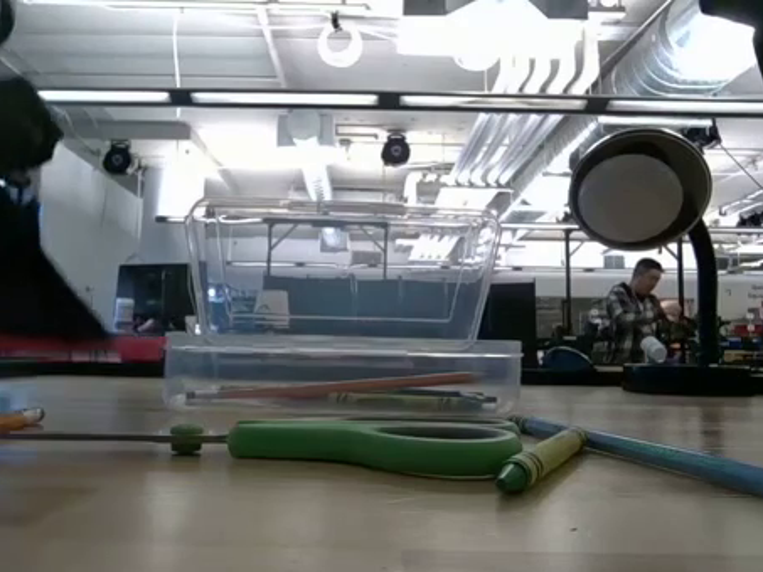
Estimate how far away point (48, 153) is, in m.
0.300
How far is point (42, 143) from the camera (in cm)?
20.7
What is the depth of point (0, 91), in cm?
25.8
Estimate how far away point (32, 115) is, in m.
0.265
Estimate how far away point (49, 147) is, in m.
0.294
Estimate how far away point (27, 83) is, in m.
0.268
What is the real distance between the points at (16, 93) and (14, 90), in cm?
0.2
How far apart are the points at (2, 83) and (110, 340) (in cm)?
13.1
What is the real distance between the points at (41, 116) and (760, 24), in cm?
38.8
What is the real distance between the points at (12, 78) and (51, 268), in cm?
9.5
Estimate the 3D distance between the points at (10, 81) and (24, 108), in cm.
1.4
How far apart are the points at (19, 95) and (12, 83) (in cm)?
0.6
